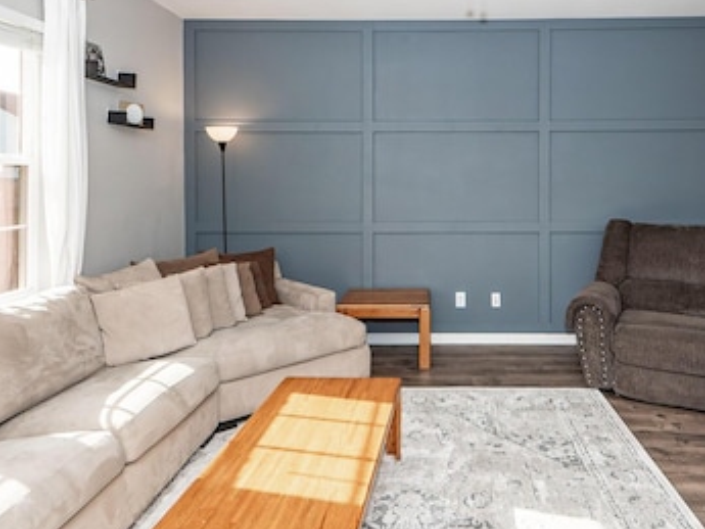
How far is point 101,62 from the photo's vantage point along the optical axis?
386 centimetres

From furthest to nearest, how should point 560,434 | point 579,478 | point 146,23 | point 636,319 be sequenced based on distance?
point 146,23 → point 636,319 → point 560,434 → point 579,478

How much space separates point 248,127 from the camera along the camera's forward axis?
5073 millimetres

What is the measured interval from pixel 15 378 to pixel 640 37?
4605mm

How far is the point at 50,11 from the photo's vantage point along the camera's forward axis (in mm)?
3332

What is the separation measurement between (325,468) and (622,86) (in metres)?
3.96

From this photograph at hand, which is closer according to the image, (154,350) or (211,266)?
(154,350)

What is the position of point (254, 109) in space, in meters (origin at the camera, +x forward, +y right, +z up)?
(5.05, -0.76, 1.26)

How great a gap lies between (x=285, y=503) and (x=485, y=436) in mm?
1634

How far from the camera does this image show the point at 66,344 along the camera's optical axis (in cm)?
293

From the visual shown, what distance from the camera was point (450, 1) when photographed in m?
4.26

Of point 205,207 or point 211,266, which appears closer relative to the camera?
point 211,266

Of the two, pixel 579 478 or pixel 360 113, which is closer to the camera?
pixel 579 478

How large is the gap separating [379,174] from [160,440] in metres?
2.86

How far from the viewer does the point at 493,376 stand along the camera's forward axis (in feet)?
13.6

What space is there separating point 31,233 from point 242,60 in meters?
2.27

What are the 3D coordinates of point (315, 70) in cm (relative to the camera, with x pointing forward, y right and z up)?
(495, -28, 156)

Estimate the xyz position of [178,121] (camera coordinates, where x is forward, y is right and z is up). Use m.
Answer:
(5.02, -1.33, 1.13)

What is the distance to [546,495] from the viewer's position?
257 cm

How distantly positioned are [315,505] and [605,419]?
2153 millimetres

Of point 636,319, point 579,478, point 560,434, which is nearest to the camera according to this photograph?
point 579,478

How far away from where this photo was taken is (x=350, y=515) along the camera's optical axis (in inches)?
68.5

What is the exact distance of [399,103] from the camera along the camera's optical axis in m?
4.89
